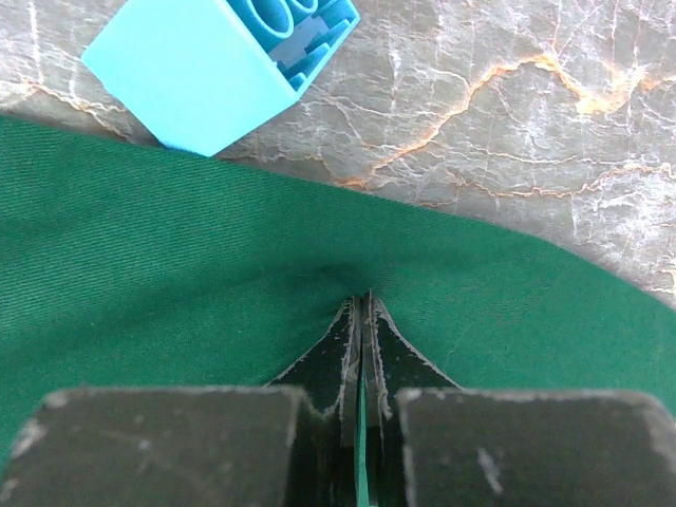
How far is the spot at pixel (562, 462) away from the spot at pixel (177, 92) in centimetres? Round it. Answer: about 10 cm
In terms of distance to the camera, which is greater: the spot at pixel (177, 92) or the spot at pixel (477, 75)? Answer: the spot at pixel (477, 75)
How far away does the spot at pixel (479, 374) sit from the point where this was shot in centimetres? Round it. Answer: about 18 cm
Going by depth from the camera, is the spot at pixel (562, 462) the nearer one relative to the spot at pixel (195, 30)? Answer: yes
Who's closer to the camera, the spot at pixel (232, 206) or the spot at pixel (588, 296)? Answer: the spot at pixel (232, 206)
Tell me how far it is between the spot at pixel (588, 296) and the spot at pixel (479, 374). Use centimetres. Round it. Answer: about 6 cm
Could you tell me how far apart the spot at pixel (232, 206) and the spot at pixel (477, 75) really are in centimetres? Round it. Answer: about 9 cm
